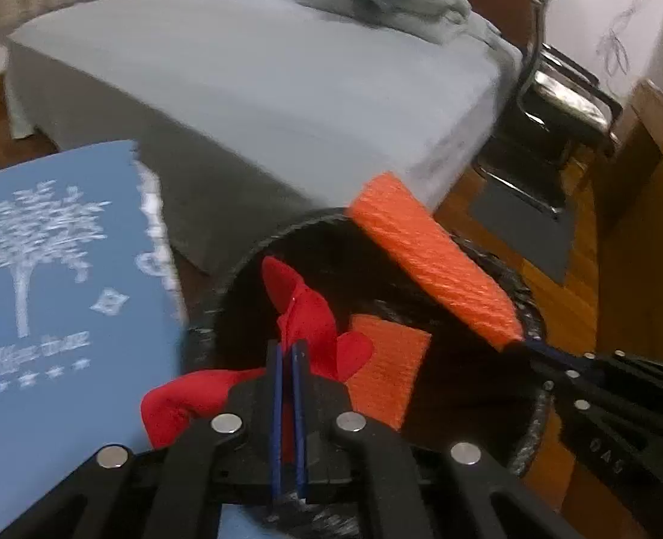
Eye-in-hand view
> Let me know whether pixel (7, 28) is farther from the camera than 99 in.
no
> Is it the case that the black chair at (555, 110) lies farther from the camera than the black-lined trash bin at (526, 437)?
yes
> Is the bed at (285, 85) further away from the camera than pixel (445, 386)?
yes
> What is the true 3D distance from the black chair at (555, 110) to the black-lined trash bin at (526, 437) (inches)? Leave out the unit.
55.9
